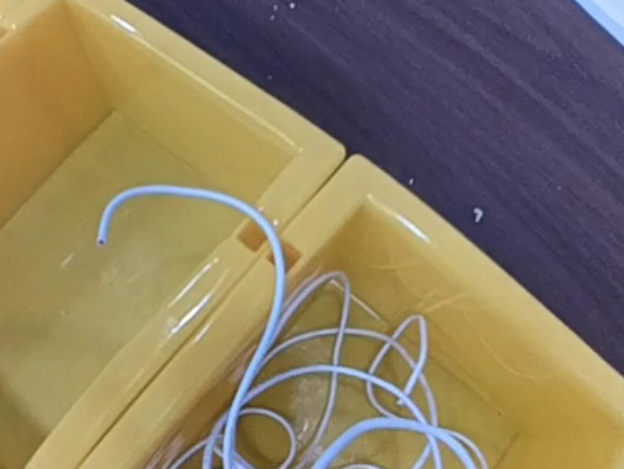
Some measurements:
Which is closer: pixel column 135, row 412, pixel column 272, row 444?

Pixel column 135, row 412.

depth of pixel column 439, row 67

~25.0 cm.

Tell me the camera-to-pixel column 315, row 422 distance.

~18.9 cm.

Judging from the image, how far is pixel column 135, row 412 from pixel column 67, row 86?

~13.3 cm.

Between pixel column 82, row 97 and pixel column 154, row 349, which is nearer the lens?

Pixel column 154, row 349.

